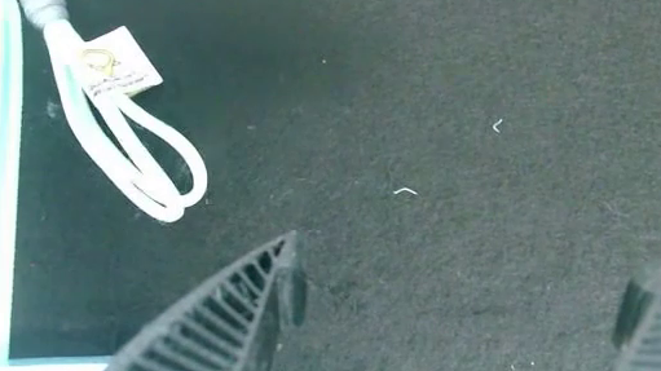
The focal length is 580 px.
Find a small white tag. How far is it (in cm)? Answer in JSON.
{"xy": [113, 65], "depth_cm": 24.9}
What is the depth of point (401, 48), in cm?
24.7
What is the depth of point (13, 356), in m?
0.236
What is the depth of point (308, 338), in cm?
23.5
